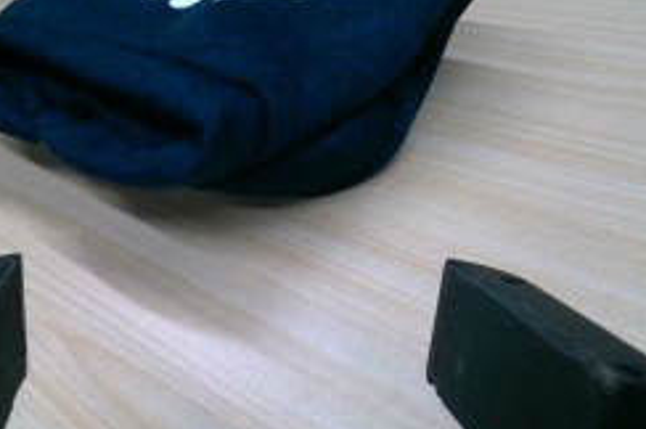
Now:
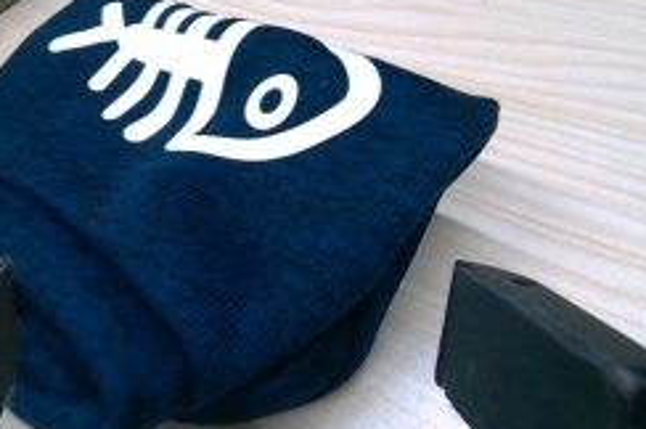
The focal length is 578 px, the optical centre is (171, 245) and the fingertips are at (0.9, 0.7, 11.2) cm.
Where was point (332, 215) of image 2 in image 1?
[370, 11]
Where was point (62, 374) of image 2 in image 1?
[148, 131]
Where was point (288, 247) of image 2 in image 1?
[334, 41]
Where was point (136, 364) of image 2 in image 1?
[223, 96]
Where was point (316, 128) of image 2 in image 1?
out of view
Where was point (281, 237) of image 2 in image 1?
[326, 35]
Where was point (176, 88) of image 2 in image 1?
out of view
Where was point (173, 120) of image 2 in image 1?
out of view
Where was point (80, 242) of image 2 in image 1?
[149, 53]
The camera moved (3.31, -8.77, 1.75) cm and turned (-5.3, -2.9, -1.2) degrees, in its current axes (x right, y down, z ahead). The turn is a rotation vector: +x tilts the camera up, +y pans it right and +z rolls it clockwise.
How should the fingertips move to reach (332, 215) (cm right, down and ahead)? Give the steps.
Same point in image 1: (370, 11)
Lens distortion: small
With the camera's turn undone = (370, 11) rotated by (5.3, 2.9, 1.2) degrees = (419, -54)
Parallax in y = -54 - 215 = -269 px
Pixels from centre = -54 - 245 = -299 px
Depth = (focal length * move down - pixels from centre * move ahead) / parallax = (578 * (-8.77) - (-299) * 1.75) / (-269) = (-5069.06 - (-523.25)) / (-269) = -4545.81 / (-269) = 16.9 cm
Right of the camera = (x - centre x) * depth / focal length = (332 - 171) * 16.9 / 578 = 4.7 cm
Down from the camera = (y - centre y) * depth / focal length = (215 - 245) * 16.9 / 578 = -0.9 cm
Offset = (right, down, depth) - fingertips = (4.7, -0.9, 16.9) - (0.9, 0.7, 11.2) = (3.8, -1.6, 5.7) cm
Between the fingers? no
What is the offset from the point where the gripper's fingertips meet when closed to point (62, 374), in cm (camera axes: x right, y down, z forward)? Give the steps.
Same point in image 1: (148, 131)
Lens distortion: small
With the camera's turn undone = (148, 131) rotated by (5.3, 2.9, 1.2) degrees = (180, 74)
Parallax in y = 74 - 374 = -300 px
Pixels from centre = 74 - 245 = -171 px
Depth = (focal length * move down - pixels from centre * move ahead) / parallax = (578 * (-8.77) - (-171) * 1.75) / (-300) = (-5069.06 - (-299.25)) / (-300) = -4769.81 / (-300) = 15.9 cm
Right of the camera = (x - centre x) * depth / focal length = (62 - 171) * 15.9 / 578 = -3.0 cm
Down from the camera = (y - centre y) * depth / focal length = (374 - 245) * 15.9 / 578 = 3.5 cm
Offset = (right, down, depth) - fingertips = (-3.0, 3.5, 15.9) - (0.9, 0.7, 11.2) = (-3.9, 2.8, 4.7) cm
Between the fingers? no
